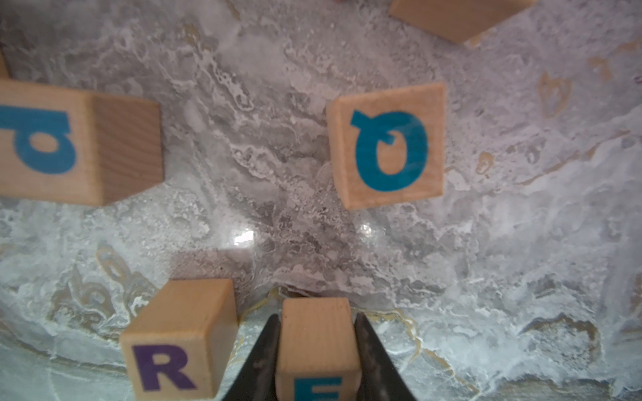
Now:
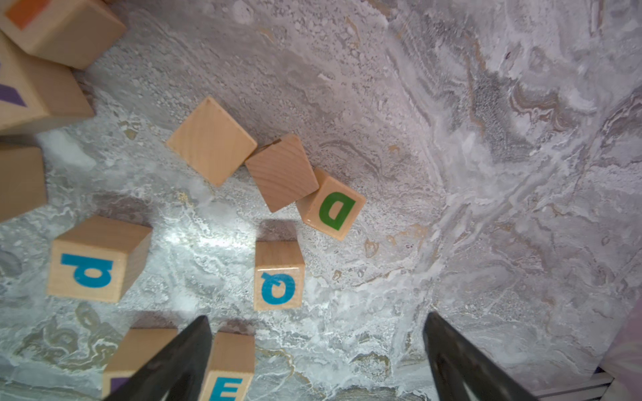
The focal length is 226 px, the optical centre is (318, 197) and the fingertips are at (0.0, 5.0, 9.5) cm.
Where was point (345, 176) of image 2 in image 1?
out of view
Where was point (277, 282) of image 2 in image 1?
[387, 134]
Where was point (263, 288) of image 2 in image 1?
[359, 152]
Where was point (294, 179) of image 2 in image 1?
out of view
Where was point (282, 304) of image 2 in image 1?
[403, 190]
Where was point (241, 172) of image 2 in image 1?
out of view
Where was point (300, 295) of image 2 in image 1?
[437, 169]
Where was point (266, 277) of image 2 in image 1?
[362, 123]
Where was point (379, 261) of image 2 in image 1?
[573, 123]
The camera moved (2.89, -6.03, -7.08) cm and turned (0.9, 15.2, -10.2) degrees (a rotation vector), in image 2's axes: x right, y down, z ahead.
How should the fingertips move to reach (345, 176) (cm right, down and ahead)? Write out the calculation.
Match in image 1: out of view, so can't triangulate
Depth ~ 16.0 cm
Right of the camera = (x - centre x) * depth / focal length = (345 - 318) * 16.0 / 226 = 1.9 cm
Down from the camera = (y - centre y) * depth / focal length = (176 - 197) * 16.0 / 226 = -1.5 cm
Offset = (right, down, depth) - fingertips = (1.9, -1.5, 16.0) - (0.0, 5.0, 9.5) = (1.9, -6.5, 6.5) cm
Would the fingertips close on that exact spot? no
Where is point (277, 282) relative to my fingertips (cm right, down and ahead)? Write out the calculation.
Match in image 1: (387, 134)
Lens distortion: small
With the camera's turn undone = (387, 134) rotated by (-0.9, -15.2, 10.2) degrees = (334, 148)
Disparity in y = 148 - 282 = -134 px
Pixels from centre = 148 - 197 = -49 px
Depth = (focal length * move down - pixels from centre * move ahead) / disparity = (226 * (-6.03) - (-49) * (-7.08)) / (-134) = (-1362.78 - 346.92) / (-134) = -1709.7 / (-134) = 12.8 cm
Right of the camera ~ -2.3 cm
Down from the camera ~ 4.5 cm
Offset = (right, down, depth) - fingertips = (-2.3, 4.5, 12.8) - (0.0, 5.0, 9.5) = (-2.3, -0.5, 3.3) cm
Would the fingertips close on that exact spot? no
